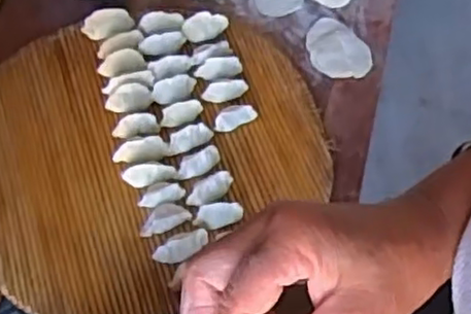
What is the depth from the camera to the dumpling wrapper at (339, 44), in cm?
84.0
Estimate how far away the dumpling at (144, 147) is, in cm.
74.7
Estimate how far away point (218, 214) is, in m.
0.697
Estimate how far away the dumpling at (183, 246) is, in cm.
68.9
